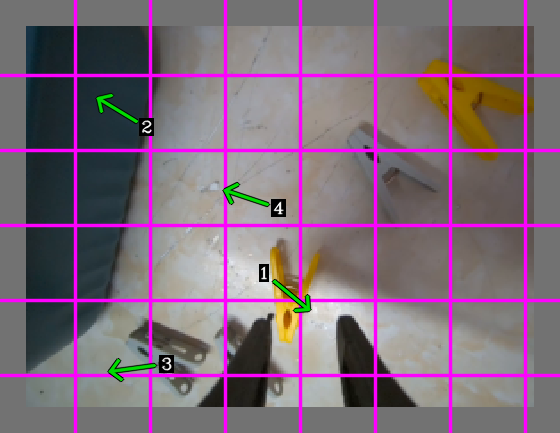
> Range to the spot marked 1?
approx. 5.6 in
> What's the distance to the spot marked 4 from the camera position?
approx. 5.7 in
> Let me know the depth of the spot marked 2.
approx. 4.4 in
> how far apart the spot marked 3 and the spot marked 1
approx. 6.7 in
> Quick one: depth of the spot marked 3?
approx. 7.3 in
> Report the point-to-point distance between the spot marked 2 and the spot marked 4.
approx. 2.8 in
